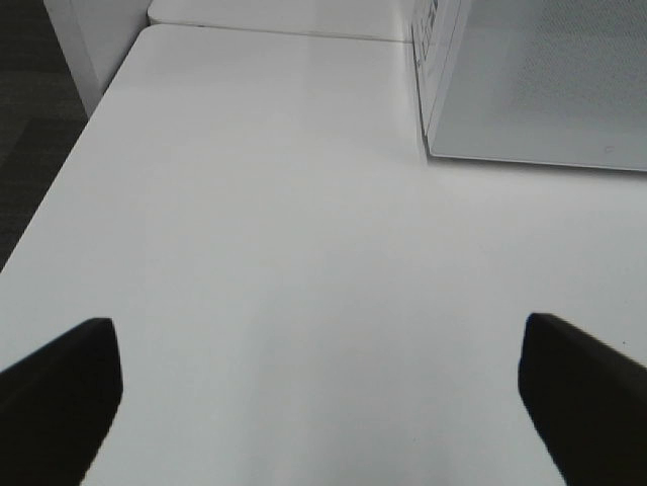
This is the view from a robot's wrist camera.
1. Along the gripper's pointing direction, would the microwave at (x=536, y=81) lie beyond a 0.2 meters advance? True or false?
True
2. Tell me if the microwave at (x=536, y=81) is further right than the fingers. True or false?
True
